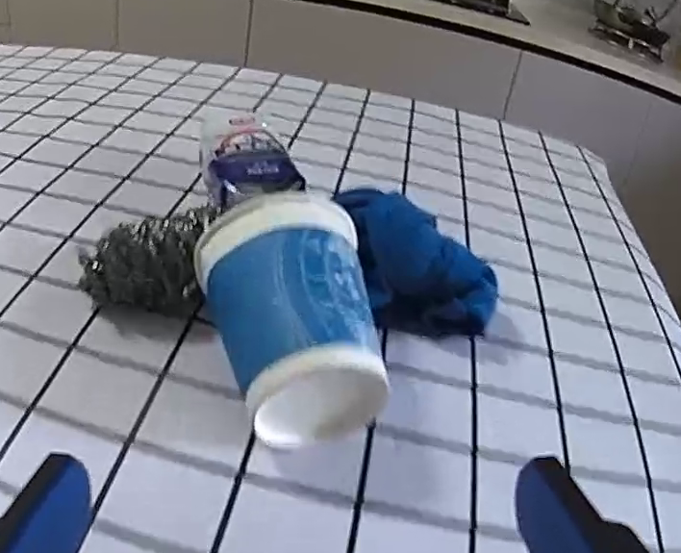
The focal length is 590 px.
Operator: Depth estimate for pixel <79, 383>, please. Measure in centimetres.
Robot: I'd say 22.7 cm.
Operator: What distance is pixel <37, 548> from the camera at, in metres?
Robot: Close to 0.080 m.
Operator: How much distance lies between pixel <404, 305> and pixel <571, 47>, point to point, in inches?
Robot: I'd say 59.2 in.
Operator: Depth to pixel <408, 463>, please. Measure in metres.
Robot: Estimated at 0.226 m.
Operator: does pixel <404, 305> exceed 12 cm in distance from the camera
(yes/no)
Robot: yes
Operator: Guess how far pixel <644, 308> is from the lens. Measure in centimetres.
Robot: It's roughly 35.2 cm from the lens.
